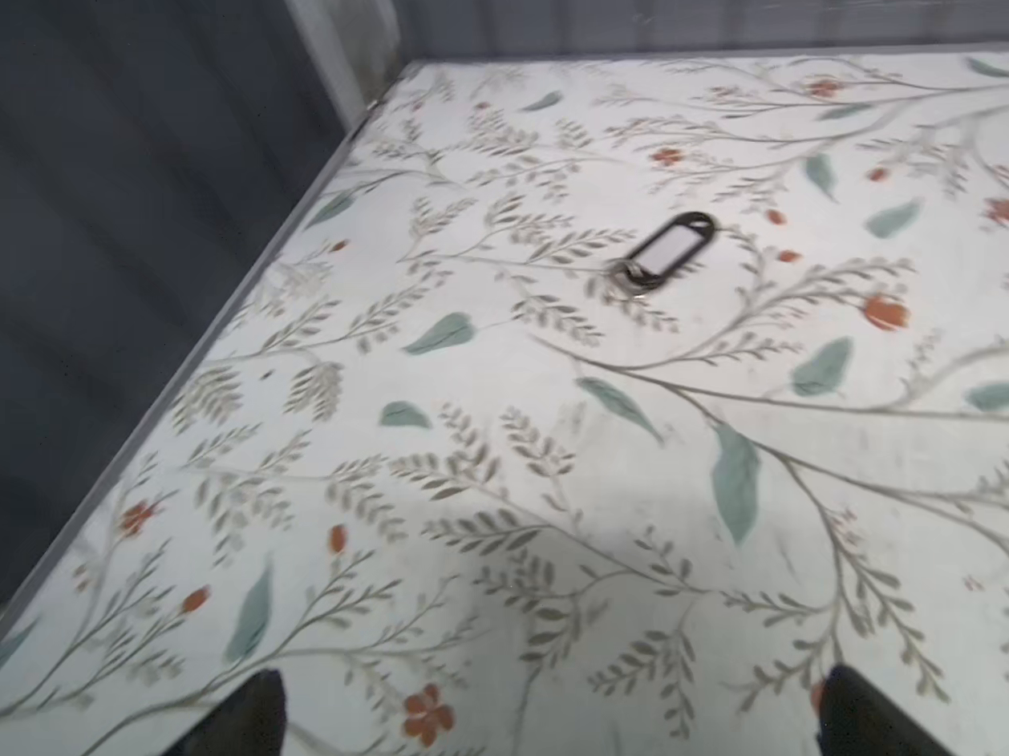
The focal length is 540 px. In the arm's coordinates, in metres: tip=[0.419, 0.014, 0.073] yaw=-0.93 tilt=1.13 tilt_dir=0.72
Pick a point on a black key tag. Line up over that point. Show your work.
Black key tag: at (670, 249)
Where the gripper would land: (584, 751)
Error right in the picture ≈ 0.048 m
Error up in the picture ≈ 0.173 m
Picture right, in the arm's axes = (cos(yaw), sin(yaw)) = (cos(-0.93), sin(-0.93)) = (0.598, -0.802)
Picture up, in the arm's axes = (-sin(yaw), cos(yaw)) = (0.802, 0.598)
Move = error right × picture right + error up × picture up = 0.048 × (0.598, -0.802) + 0.173 × (0.802, 0.598) = (0.167, 0.065) m
New position = tip + move = (0.419, 0.014) + (0.167, 0.065) = (0.586, 0.079) m
Length of the move = √(0.167² + 0.065²) = 0.179 m
Already lined up (within 0.02 m)? 0.179 ≥ 0.02, so no
